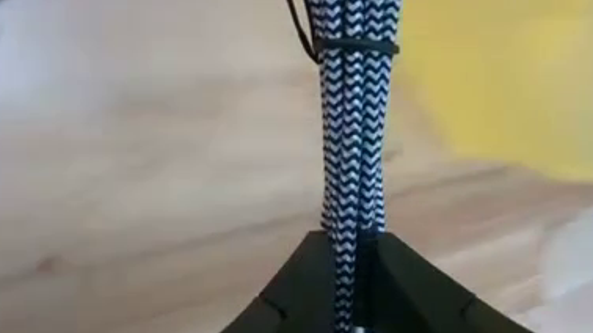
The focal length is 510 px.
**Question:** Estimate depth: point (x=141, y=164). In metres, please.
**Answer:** 0.162 metres from the camera.

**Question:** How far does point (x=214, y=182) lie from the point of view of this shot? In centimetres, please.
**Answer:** The depth is 17.5 centimetres.

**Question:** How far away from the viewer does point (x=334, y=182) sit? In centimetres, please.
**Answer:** That's 9.8 centimetres.

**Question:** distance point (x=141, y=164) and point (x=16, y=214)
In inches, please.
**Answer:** My estimate is 1.5 inches.

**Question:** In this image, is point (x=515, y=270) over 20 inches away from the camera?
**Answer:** No

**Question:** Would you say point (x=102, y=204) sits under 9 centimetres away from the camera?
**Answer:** No

